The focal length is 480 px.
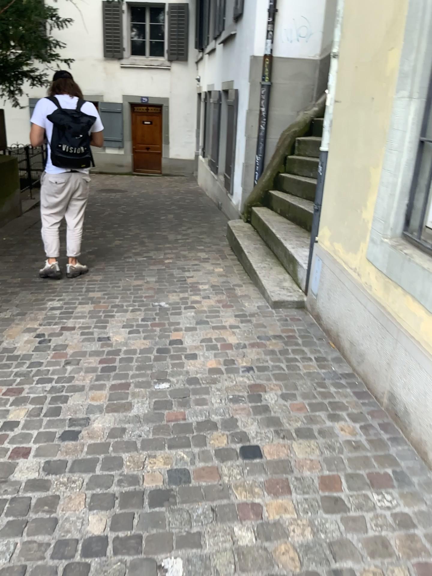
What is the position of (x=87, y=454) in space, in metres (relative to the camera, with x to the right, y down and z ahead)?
(-0.54, 0.73, 2.04)

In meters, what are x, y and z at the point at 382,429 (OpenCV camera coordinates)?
(0.76, 0.67, 2.17)

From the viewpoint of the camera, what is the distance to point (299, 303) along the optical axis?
145 inches

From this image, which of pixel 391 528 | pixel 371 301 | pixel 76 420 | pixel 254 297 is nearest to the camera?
pixel 391 528

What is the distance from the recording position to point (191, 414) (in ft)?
7.62

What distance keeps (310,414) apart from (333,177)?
160 cm

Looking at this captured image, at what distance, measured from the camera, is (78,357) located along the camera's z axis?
2.89 metres

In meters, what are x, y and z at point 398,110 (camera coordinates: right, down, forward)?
(0.89, -0.83, 2.34)

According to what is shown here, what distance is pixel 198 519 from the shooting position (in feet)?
5.55

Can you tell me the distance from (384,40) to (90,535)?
2543 millimetres

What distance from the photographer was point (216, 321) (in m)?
3.41

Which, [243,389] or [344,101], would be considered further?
[344,101]

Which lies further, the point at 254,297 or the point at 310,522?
the point at 254,297

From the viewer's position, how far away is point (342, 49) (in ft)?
9.71

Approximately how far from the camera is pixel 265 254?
15.9 feet

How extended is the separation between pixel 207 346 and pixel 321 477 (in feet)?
4.26

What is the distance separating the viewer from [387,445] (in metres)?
2.06

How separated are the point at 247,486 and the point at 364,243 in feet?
4.74

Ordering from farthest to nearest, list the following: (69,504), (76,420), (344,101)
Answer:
(344,101), (76,420), (69,504)

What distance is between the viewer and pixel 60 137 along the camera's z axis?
394cm

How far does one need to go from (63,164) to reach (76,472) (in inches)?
113

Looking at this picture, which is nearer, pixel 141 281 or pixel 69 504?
pixel 69 504

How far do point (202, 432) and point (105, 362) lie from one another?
903 millimetres
